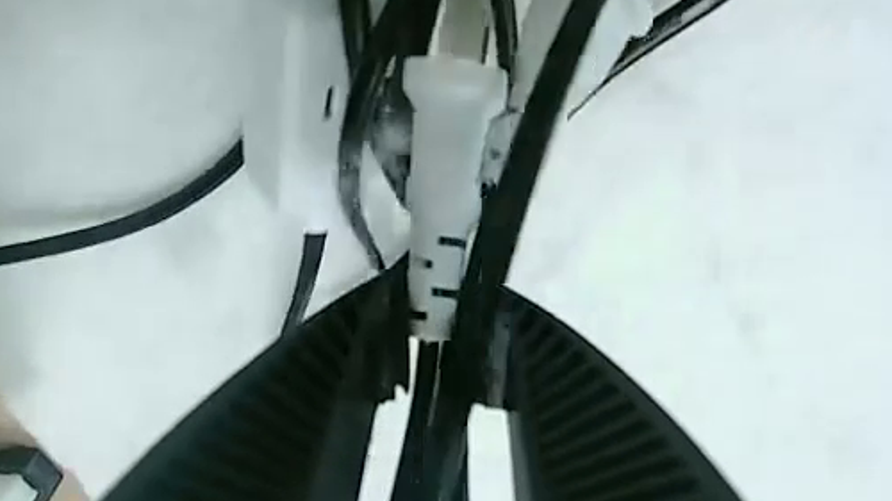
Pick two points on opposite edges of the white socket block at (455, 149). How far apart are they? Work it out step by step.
Physical span: about 3.9 cm
Endpoints: (455, 59), (455, 309)
Apparent span = 309 - 59 = 250 px
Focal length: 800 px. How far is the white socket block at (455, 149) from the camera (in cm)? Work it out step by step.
Depth = focal length * physical span / apparent span = 800 * 3.9 / 250 = 12.5 cm
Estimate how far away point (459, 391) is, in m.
0.126
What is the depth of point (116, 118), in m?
0.182
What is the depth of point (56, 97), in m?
0.180
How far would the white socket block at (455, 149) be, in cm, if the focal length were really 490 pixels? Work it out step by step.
Depth = focal length * physical span / apparent span = 490 * 3.9 / 250 = 7.6 cm
